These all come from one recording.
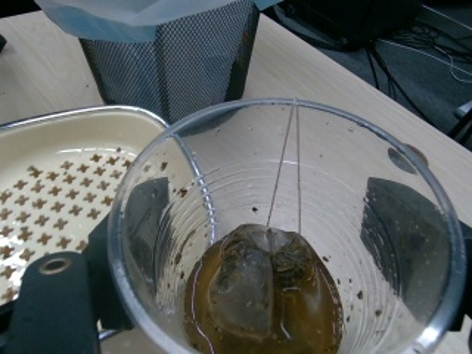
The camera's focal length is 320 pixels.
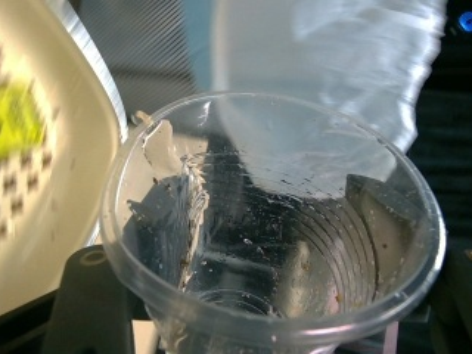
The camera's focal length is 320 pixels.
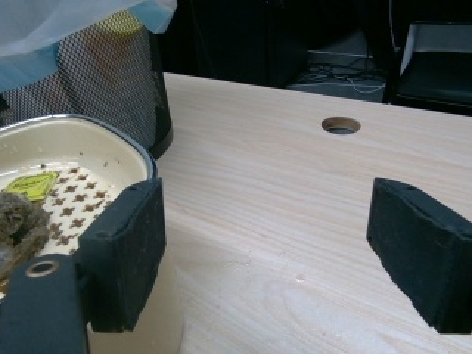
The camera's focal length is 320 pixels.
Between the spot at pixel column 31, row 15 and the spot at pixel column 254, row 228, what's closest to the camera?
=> the spot at pixel column 31, row 15
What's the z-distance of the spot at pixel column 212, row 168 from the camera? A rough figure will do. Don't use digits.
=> thirty-seven centimetres
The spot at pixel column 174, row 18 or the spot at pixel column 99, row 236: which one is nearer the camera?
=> the spot at pixel column 99, row 236
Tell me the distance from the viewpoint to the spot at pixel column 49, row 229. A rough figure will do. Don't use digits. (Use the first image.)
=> eighteen centimetres
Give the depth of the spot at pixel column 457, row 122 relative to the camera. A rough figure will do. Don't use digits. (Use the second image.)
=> one hundred eleven centimetres
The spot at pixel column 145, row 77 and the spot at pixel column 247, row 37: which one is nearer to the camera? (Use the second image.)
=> the spot at pixel column 247, row 37
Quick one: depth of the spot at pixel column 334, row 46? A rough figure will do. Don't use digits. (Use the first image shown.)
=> one hundred seventy-four centimetres
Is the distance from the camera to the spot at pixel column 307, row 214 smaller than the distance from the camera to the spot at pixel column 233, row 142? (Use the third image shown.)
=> yes
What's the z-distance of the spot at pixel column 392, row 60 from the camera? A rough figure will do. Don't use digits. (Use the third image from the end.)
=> one hundred seventy-six centimetres
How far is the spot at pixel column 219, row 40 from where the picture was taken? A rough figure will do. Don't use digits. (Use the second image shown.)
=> nineteen centimetres
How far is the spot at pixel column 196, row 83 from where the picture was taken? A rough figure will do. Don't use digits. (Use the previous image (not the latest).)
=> twenty-one centimetres
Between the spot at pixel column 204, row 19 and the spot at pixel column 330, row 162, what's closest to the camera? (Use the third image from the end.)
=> the spot at pixel column 330, row 162
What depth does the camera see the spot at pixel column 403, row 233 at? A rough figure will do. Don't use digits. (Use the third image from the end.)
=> nine centimetres
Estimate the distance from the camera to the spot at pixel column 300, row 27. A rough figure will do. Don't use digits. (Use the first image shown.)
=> one hundred eighty-two centimetres
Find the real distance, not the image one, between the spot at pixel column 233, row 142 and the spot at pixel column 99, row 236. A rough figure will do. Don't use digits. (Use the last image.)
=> thirty-five centimetres
